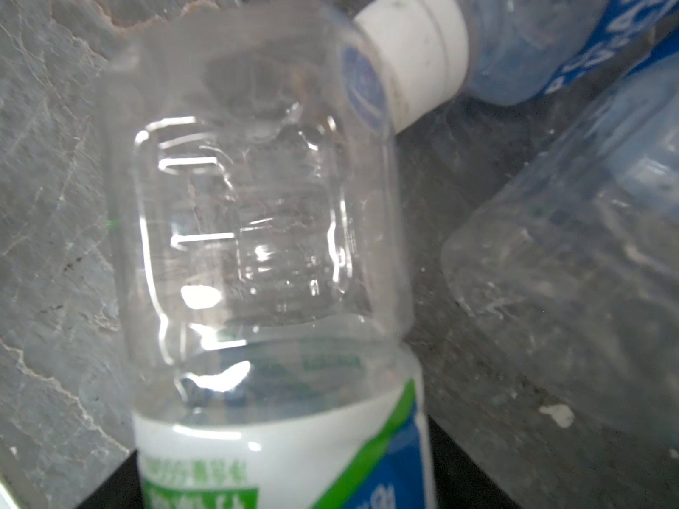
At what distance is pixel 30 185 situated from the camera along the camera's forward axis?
0.329 ft

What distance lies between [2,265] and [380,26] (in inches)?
6.37

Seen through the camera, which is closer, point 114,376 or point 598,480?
point 114,376

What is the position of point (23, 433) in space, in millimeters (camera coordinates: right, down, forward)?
(-132, 70, 102)

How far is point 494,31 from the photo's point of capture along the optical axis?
3.01 inches

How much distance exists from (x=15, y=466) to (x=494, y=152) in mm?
229

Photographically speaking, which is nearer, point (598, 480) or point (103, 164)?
point (103, 164)

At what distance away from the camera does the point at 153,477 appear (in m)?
0.05

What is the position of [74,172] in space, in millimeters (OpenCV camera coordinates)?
(-108, -31, 102)

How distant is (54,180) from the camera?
3.99 inches

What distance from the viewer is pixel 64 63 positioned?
3.98 inches

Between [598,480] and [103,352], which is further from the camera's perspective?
[598,480]

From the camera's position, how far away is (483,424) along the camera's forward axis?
12.1cm

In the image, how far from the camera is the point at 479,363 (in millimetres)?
120

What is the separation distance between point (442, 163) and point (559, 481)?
0.12 meters

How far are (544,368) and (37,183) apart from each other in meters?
0.21

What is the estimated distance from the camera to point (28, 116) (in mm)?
100

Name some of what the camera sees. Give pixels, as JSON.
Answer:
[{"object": "green-labelled bottle", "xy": [264, 264]}]
